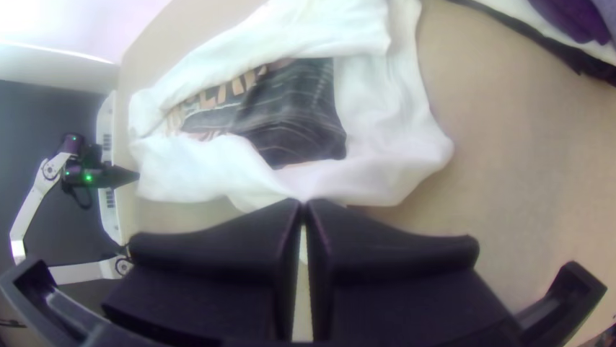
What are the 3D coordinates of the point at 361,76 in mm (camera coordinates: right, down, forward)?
(51, -90, 218)

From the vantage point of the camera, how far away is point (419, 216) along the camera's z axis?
0.218 meters

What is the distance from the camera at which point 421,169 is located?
0.169 meters

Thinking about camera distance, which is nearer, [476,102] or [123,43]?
[476,102]

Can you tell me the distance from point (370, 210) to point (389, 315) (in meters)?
0.180

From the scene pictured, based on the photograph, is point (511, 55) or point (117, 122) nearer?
point (511, 55)

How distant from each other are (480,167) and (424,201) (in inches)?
2.45

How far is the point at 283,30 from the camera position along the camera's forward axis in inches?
9.02

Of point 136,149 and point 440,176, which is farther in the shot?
point 136,149

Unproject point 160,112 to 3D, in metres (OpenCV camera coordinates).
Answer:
(-0.288, -0.110, 0.411)

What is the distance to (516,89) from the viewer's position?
158mm

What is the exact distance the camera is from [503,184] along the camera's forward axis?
0.174 m

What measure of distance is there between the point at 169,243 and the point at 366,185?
122mm

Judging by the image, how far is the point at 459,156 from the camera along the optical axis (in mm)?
195

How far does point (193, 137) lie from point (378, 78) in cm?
30.4

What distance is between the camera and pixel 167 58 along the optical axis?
0.437 m

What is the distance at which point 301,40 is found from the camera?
0.730 ft
